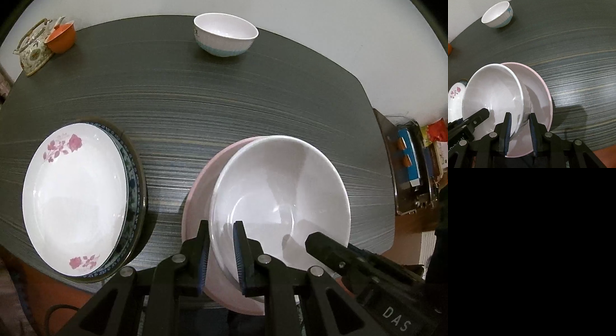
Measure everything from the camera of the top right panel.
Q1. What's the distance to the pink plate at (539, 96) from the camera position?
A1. It's roughly 0.172 m from the lens.

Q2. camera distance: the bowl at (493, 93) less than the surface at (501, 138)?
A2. no

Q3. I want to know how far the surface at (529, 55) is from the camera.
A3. Its depth is about 0.232 m.

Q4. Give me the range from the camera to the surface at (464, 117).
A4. 0.131 m, roughly.

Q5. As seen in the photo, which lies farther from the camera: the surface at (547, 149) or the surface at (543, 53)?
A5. The surface at (543, 53), by depth.

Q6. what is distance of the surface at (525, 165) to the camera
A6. 0.177 m.

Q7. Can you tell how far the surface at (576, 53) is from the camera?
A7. 0.196 m from the camera.

